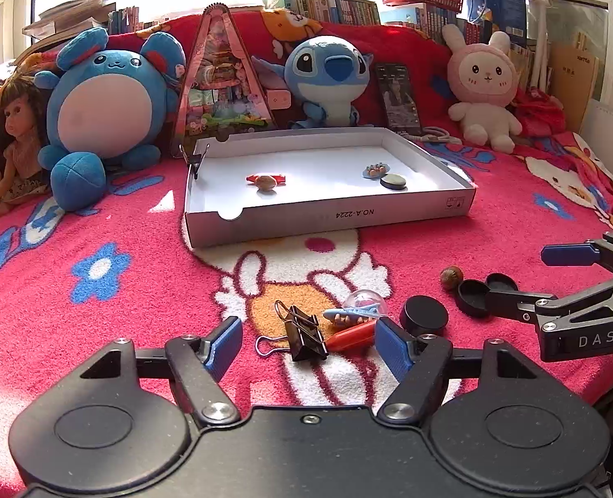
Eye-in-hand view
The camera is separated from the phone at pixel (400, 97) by 551 millimetres.
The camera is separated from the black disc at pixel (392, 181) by 360 millimetres.
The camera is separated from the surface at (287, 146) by 443 millimetres.
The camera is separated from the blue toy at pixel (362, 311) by 184 millimetres.
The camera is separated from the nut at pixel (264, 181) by 328 millimetres.
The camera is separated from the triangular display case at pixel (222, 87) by 418 millimetres.
